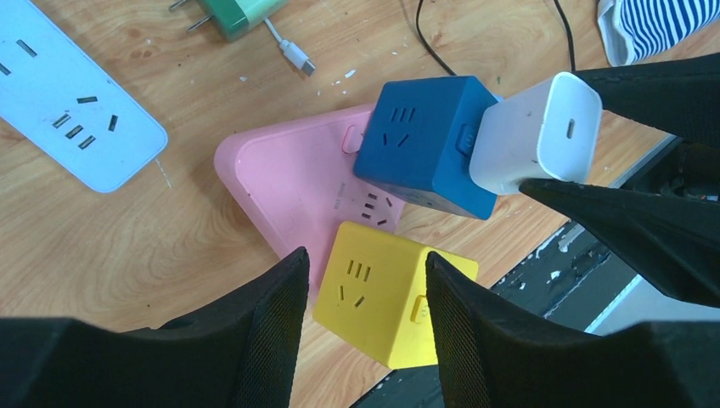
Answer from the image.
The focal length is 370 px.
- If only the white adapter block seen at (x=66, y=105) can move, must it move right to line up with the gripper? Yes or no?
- Yes.
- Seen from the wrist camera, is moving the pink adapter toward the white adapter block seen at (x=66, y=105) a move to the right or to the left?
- Left.
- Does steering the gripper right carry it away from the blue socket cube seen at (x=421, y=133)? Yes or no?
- No.
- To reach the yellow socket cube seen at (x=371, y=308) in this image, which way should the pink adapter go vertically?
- Down.
